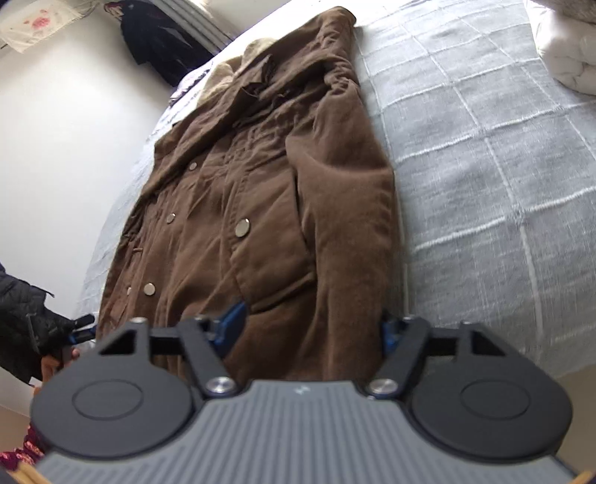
Find the depth of pixel <374, 124>.
[A] 11 cm
[B] 23 cm
[C] 5 cm
Answer: [B] 23 cm
What's the distance from my viewpoint to pixel <399, 109>?
[A] 42 cm
[B] 6 cm
[C] 21 cm
[D] 11 cm
Answer: [C] 21 cm
Distance of pixel <288, 113> from the lens?
[A] 29 cm
[B] 46 cm
Answer: [A] 29 cm
Could you check which is nearer to the camera, pixel <516, 170> or pixel <192, 19>?
[A] pixel <192, 19>
[B] pixel <516, 170>
Answer: [B] pixel <516, 170>
Find the distance between pixel <355, 263> and the camera.
[A] 21 cm
[B] 14 cm
Answer: [B] 14 cm
